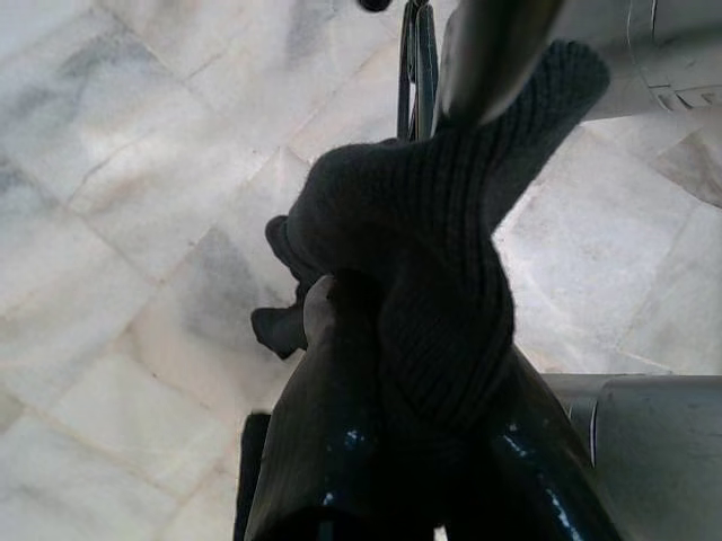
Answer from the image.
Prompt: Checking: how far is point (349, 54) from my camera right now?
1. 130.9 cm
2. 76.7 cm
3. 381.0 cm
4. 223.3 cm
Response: 2. 76.7 cm

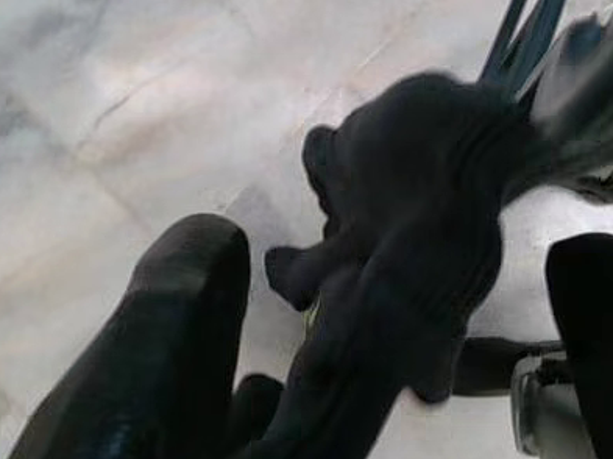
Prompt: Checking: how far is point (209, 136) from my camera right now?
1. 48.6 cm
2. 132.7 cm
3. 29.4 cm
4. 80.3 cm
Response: 4. 80.3 cm

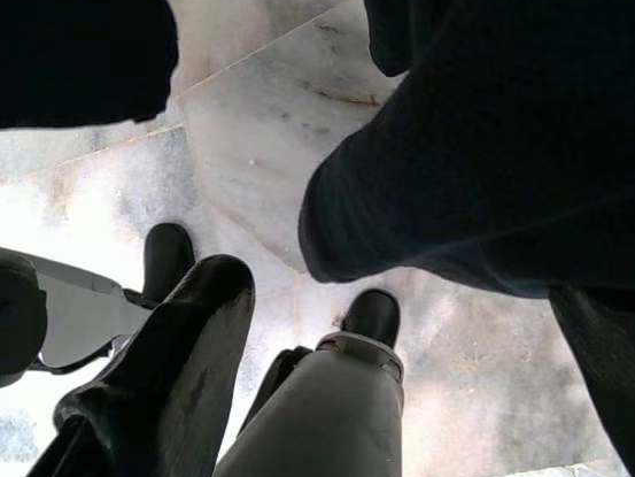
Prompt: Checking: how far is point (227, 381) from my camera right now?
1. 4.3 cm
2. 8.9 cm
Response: 2. 8.9 cm

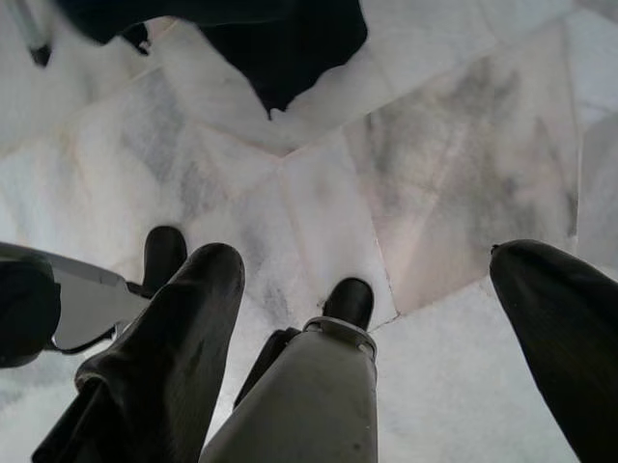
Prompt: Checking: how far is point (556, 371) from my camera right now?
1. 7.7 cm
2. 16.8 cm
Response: 1. 7.7 cm

